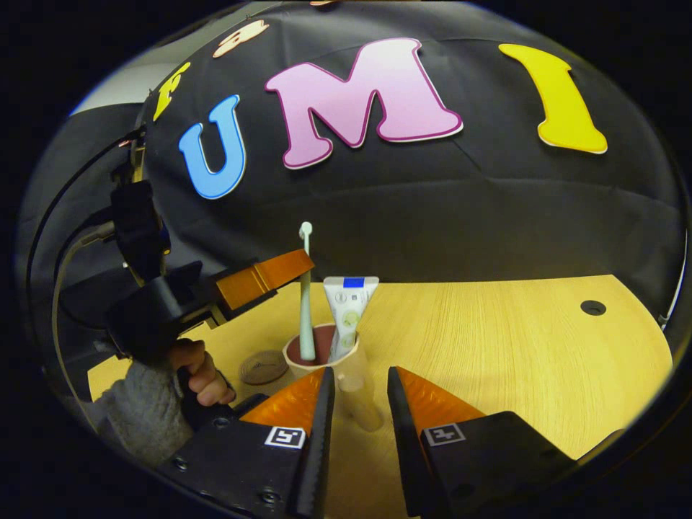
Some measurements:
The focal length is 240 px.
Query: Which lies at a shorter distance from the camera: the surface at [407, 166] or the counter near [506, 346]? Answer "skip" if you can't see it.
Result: the counter near [506, 346]
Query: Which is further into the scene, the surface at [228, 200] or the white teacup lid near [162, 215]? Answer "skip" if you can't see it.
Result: skip
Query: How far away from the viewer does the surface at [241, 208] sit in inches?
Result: 22.7in
